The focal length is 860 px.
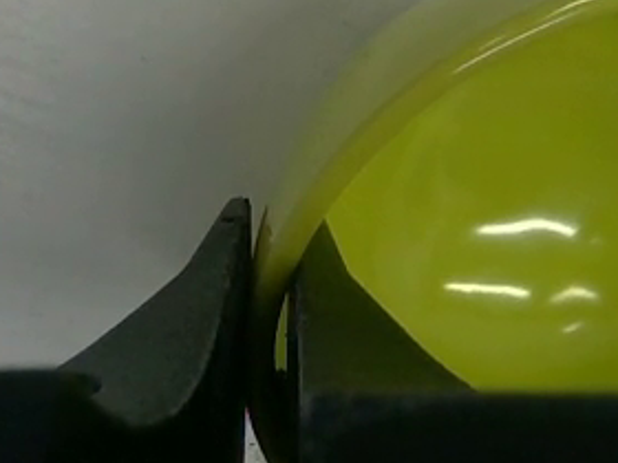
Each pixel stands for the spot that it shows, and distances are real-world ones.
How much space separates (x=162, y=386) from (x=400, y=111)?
4.3 cm

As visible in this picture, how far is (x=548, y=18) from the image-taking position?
3.86 inches

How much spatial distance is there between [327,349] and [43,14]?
0.332 feet

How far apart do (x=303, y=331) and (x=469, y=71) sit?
0.036m

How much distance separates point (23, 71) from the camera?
6.20 inches

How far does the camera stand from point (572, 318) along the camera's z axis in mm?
167

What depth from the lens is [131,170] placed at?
0.551 ft

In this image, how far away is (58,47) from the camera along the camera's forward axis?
15.7cm

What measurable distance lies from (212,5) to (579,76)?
6.9 cm

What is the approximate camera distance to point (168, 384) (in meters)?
0.075

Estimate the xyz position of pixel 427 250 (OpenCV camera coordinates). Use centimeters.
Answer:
(2.2, 0.3, 16.5)

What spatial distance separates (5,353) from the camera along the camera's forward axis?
0.176m

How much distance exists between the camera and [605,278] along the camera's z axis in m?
0.166

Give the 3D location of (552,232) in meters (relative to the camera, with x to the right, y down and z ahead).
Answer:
(0.047, 0.000, 0.166)

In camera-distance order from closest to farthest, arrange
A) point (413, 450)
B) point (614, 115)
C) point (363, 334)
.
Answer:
point (413, 450) → point (363, 334) → point (614, 115)

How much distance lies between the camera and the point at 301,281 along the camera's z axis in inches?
4.11

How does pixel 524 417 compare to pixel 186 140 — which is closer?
pixel 524 417

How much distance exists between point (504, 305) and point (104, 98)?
0.086m

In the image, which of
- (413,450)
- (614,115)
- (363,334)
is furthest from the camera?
(614,115)

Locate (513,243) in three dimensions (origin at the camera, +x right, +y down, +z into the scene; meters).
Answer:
(0.039, 0.002, 0.166)

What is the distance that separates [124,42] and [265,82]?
0.028 meters

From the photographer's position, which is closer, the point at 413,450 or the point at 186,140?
the point at 413,450
